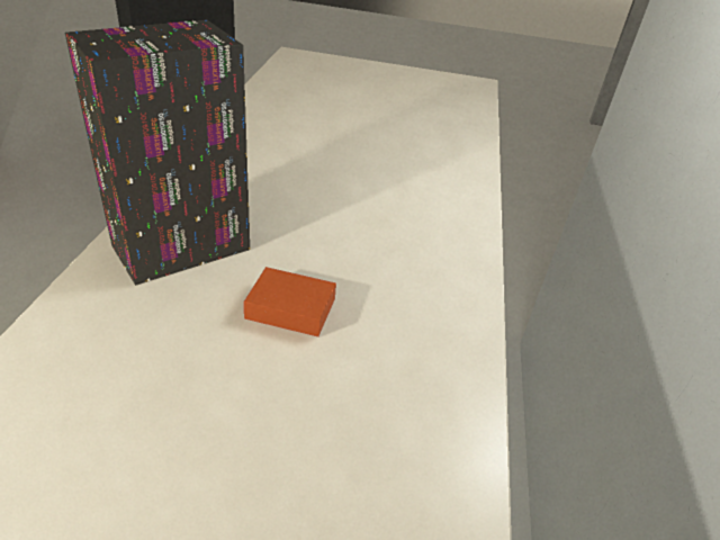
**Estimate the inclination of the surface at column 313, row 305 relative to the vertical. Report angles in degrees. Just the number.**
90

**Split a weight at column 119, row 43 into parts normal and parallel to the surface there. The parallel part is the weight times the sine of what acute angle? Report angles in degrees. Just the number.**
0

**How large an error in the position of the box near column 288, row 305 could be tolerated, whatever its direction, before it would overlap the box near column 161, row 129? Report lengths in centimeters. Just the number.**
6.8

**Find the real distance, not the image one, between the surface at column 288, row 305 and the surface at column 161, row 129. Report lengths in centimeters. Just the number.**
22.0

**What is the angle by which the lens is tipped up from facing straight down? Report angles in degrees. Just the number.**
52

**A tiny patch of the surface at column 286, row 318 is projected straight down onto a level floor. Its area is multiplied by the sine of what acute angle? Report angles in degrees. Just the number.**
1

